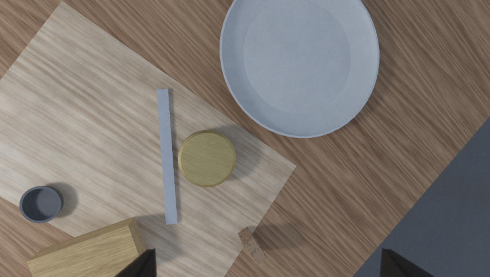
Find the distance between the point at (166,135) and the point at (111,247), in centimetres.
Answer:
approx. 17.2cm
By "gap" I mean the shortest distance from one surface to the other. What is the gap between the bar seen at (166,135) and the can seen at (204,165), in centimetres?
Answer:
approx. 0.8cm
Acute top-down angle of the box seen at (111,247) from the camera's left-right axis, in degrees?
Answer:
approx. 17°
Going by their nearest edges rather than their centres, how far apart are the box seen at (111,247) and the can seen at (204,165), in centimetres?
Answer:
approx. 9.7cm
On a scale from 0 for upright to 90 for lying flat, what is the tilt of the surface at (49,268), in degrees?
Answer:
approx. 90°
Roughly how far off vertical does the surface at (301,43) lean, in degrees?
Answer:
approx. 90°
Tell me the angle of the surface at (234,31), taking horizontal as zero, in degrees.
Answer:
approx. 24°
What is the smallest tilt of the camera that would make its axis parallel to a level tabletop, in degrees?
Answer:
approx. 79°
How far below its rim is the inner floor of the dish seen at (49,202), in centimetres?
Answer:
approx. 1.3cm
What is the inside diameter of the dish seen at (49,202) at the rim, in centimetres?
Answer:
approx. 4.5cm
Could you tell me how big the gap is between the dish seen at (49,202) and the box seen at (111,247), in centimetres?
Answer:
approx. 3.7cm
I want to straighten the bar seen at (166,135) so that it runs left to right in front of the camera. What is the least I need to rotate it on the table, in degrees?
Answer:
approx. 87°
